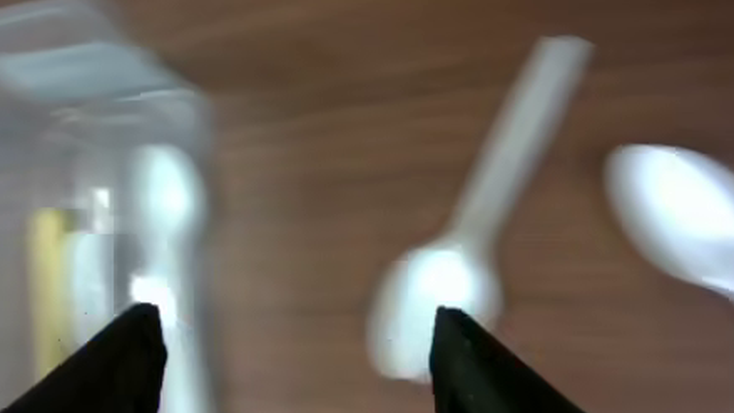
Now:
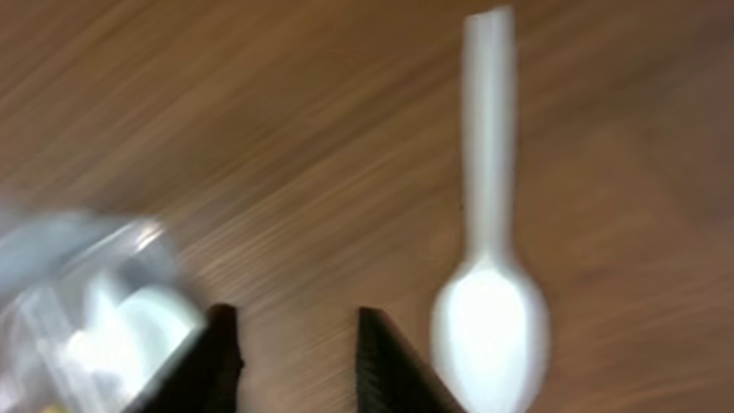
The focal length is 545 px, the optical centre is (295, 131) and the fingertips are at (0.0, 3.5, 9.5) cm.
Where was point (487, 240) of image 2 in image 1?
[471, 228]
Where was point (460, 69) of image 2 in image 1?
[516, 77]
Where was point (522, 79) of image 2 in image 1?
[572, 107]
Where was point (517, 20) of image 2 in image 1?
[593, 57]
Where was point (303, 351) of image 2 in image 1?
[272, 254]
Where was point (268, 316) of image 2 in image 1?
[254, 216]
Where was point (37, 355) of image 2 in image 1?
[63, 164]
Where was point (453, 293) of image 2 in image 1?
[420, 258]
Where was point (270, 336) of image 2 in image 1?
[248, 232]
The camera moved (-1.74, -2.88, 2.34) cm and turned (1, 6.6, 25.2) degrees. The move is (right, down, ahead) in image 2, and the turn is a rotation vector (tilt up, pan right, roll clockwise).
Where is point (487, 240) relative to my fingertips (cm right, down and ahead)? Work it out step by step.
Same point in image 1: (471, 228)
Lens distortion: small
Without the rotation = (471, 228) rotated by (-1, -6.6, -25.2) degrees = (431, 166)
Disparity in y = 166 - 240 = -74 px
Pixels from centre = 166 - 131 = 35 px
Depth = (focal length × move down - pixels from centre × move ahead) / disparity = (545 × (-2.88) - 35 × 2.34) / (-74) = (-1569.6 - 81.9) / (-74) = -1651.5 / (-74) = 22.3 cm
Right of the camera = (x - centre x) × depth / focal length = (487 - 295) × 22.3 / 545 = 7.9 cm
Down from the camera = (y - centre y) × depth / focal length = (240 - 131) × 22.3 / 545 = 4.5 cm
Offset = (right, down, depth) - fingertips = (7.9, 4.5, 22.3) - (0.0, 3.5, 9.5) = (7.9, 1.0, 12.8) cm
Between the fingers? no
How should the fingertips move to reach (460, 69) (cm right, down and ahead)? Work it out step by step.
Same point in image 1: (516, 77)
Lens distortion: small
Without the rotation = (516, 77) rotated by (-1, -6.6, -25.2) degrees = (408, 16)
Disparity in y = 16 - 69 = -53 px
Pixels from centre = 16 - 131 = -115 px
Depth = (focal length × move down - pixels from centre × move ahead) / disparity = (545 × (-2.88) - (-115) × 2.34) / (-53) = (-1569.6 - (-269.1)) / (-53) = -1300.5 / (-53) = 24.5 cm
Right of the camera = (x - centre x) × depth / focal length = (460 - 295) × 24.5 / 545 = 7.4 cm
Down from the camera = (y - centre y) × depth / focal length = (69 - 131) × 24.5 / 545 = -2.8 cm
Offset = (right, down, depth) - fingertips = (7.4, -2.8, 24.5) - (0.0, 3.5, 9.5) = (7.4, -6.3, 15.0) cm
Between the fingers? no
